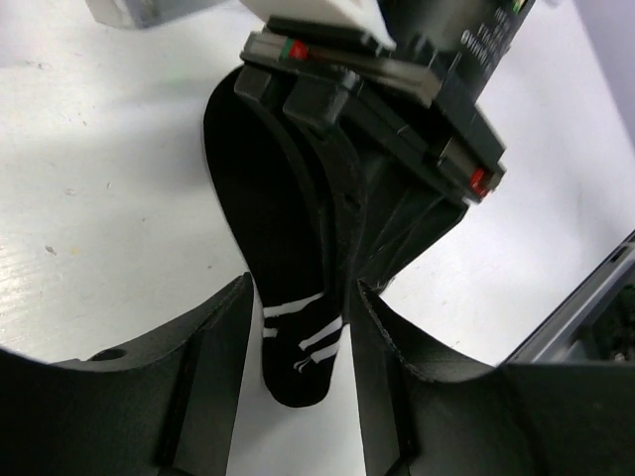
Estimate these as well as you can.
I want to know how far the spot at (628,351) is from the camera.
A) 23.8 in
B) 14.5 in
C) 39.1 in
B
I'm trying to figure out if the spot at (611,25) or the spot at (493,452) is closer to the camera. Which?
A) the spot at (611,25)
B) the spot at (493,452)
B
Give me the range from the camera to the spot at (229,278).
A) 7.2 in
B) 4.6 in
A
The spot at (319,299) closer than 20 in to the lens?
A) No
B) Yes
B
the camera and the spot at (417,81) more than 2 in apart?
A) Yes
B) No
A
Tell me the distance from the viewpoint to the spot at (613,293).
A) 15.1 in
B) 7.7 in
A
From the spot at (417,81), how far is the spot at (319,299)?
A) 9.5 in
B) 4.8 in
B
